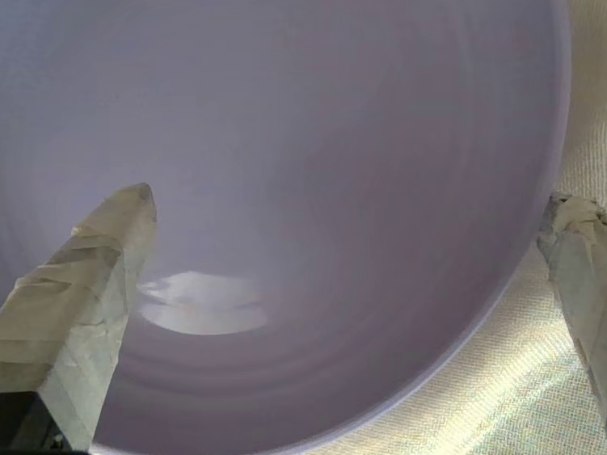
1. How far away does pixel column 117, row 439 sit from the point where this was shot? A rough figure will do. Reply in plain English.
The distance between the lens and pixel column 117, row 439 is 14 centimeters.
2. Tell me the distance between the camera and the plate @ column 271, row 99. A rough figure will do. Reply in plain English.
From the viewpoint of this photo, the plate @ column 271, row 99 is 15 centimeters away.
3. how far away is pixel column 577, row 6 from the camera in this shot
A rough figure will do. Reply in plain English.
The depth of pixel column 577, row 6 is 12 centimeters.
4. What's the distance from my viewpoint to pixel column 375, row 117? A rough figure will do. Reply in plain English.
The depth of pixel column 375, row 117 is 15 centimeters.
